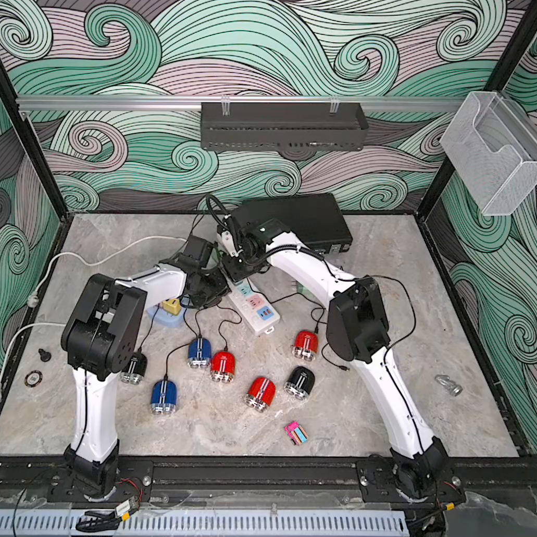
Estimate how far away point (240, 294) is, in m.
1.00
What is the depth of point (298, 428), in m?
0.79
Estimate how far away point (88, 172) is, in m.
1.17
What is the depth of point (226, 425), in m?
0.82
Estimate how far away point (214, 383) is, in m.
0.88
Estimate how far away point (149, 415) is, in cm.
83.2
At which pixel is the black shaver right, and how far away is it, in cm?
(301, 381), 85.2 cm
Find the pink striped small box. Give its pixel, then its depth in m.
(298, 436), 0.777 m
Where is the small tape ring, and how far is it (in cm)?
(33, 378), 88.6 cm
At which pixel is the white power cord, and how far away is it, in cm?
(32, 300), 106.0 cm
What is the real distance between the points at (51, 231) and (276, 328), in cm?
77.4
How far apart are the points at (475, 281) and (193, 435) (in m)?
0.84
